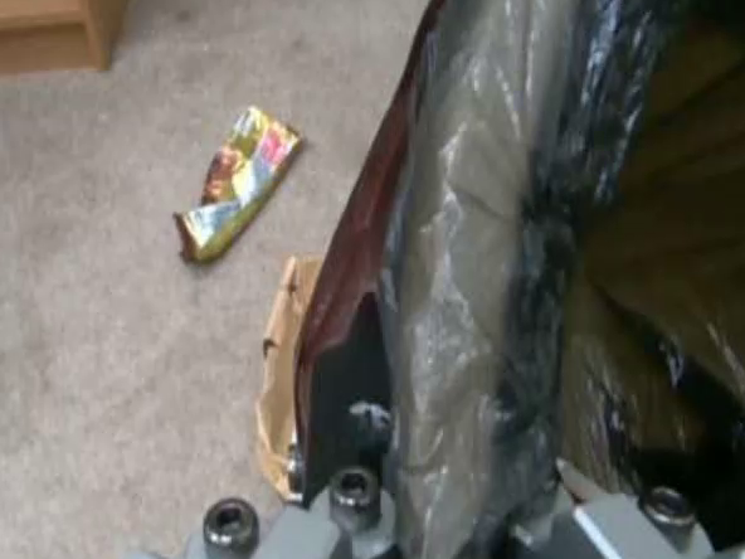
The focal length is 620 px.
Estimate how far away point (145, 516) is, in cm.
49.0
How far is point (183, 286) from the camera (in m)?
0.630
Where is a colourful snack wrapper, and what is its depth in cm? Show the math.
Position in the image: (248, 166)
Edge pixels: (186, 261), (278, 121)
Span in pixels = sqrt((278 - 186)^2 + (261 - 121)^2) = 168 px
Real span: about 18.5 cm
Depth = focal length * real span / span in pixels = 620 * 18.5 / 168 = 68.3 cm
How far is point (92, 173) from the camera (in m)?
0.738
